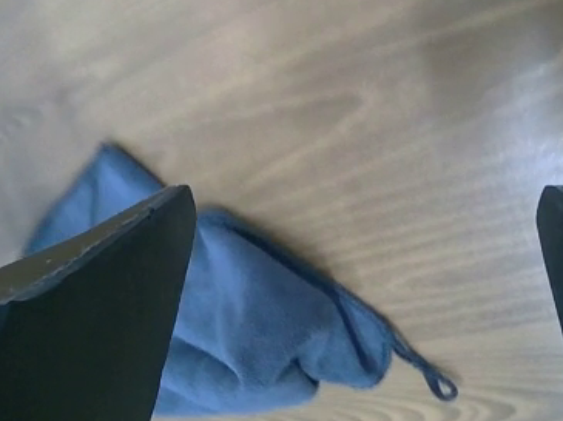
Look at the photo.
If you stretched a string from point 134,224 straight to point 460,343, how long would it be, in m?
~0.222 m
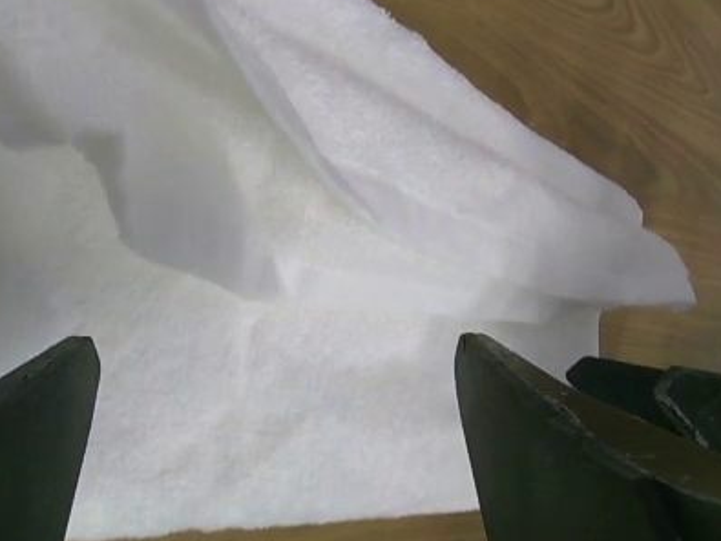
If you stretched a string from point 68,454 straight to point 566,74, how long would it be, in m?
~0.289 m
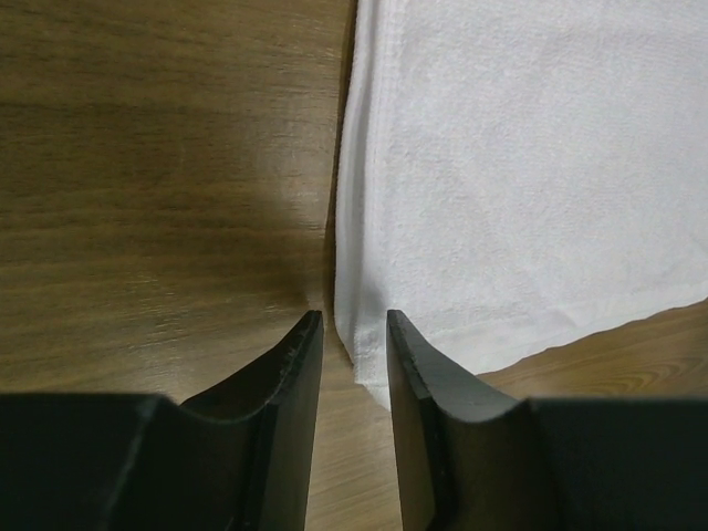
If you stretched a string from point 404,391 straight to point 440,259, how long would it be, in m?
~0.087 m
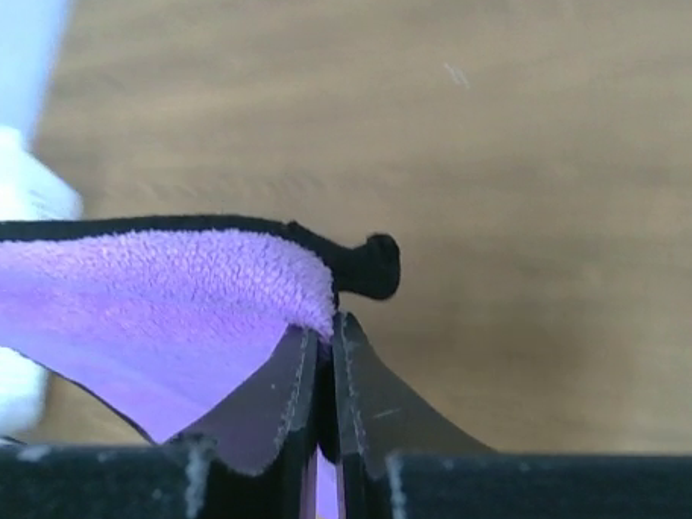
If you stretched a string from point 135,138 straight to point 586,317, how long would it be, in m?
~0.580 m
